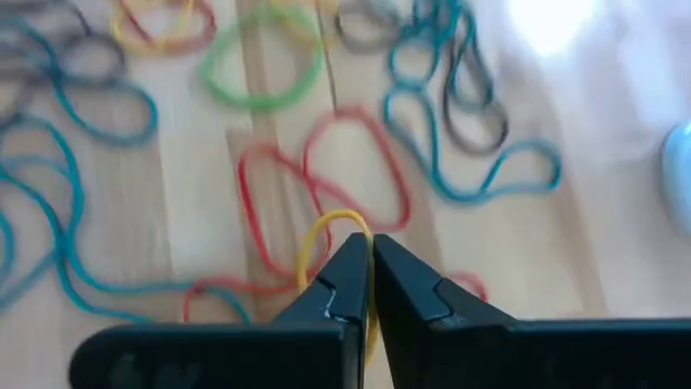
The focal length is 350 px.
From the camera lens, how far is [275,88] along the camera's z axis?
0.182 m

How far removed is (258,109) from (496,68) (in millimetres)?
149

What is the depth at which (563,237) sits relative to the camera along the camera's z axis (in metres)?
0.206

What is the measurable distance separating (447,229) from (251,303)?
0.107 m

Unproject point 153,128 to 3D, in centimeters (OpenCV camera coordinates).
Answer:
(-8.9, -3.0, 16.3)

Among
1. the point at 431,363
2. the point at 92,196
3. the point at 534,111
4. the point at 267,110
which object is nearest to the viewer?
the point at 431,363

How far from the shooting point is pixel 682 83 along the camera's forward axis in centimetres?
25.8

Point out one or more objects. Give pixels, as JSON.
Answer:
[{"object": "yellow rubber band", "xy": [324, 243]}]

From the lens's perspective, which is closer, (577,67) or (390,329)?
(390,329)

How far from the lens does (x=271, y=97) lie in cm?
18.0

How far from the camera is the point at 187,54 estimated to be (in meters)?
0.174

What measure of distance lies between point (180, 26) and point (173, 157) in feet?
0.226

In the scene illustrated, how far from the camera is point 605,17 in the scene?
253 millimetres

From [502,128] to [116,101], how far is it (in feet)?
0.680

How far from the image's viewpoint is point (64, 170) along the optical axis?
0.495 ft

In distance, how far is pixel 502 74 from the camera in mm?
220

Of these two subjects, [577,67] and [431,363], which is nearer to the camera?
[431,363]

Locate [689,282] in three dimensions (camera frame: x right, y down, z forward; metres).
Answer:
(0.220, 0.057, 0.221)
